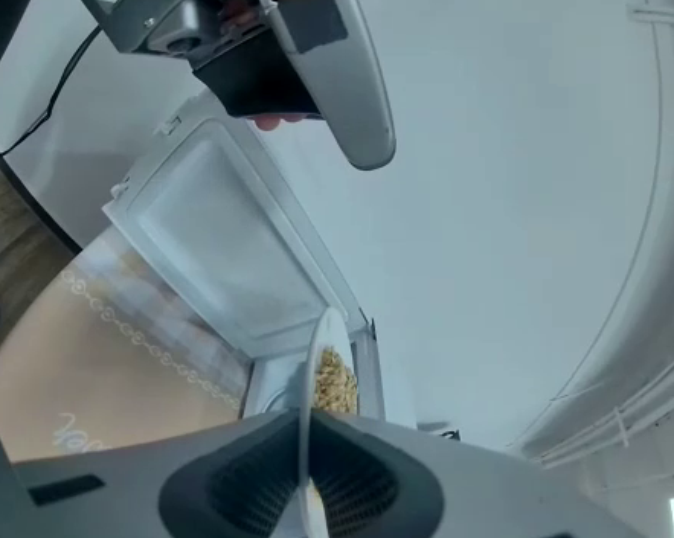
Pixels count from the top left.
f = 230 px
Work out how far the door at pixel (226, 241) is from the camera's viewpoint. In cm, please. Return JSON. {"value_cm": 26.6}
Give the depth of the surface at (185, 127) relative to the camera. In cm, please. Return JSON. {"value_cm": 18.5}
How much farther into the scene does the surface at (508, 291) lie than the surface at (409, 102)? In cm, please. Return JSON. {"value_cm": 31.7}
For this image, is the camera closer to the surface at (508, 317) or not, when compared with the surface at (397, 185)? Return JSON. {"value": false}
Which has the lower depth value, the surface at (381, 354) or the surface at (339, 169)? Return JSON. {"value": "surface at (381, 354)"}
